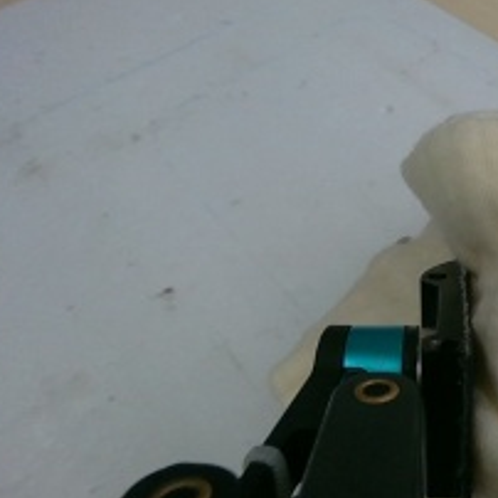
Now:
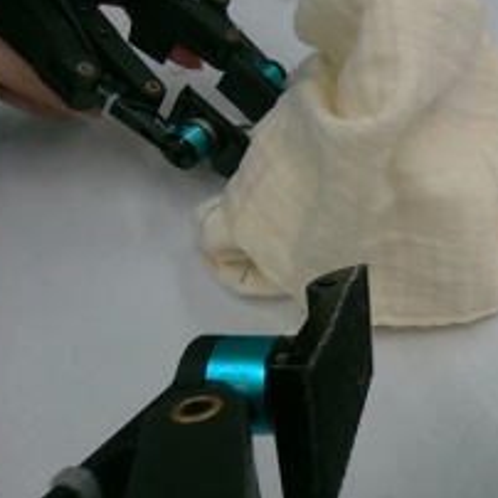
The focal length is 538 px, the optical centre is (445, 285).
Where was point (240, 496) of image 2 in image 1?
on the gripper
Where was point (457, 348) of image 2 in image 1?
out of view
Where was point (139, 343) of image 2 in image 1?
out of view
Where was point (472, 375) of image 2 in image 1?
out of view
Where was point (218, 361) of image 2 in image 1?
on the gripper
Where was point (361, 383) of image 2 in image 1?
on the gripper
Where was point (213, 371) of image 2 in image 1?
on the gripper
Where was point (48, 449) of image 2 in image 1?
out of view
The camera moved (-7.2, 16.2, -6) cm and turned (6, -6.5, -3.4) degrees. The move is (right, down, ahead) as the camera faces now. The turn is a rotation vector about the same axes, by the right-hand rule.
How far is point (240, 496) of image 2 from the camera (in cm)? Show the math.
In image 1: it moves with the camera, so can't triangulate
Depth by eye ≈ 5.3 cm
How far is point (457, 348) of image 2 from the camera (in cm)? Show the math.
In image 1: out of view, so can't triangulate
Depth by eye ≈ 18.1 cm
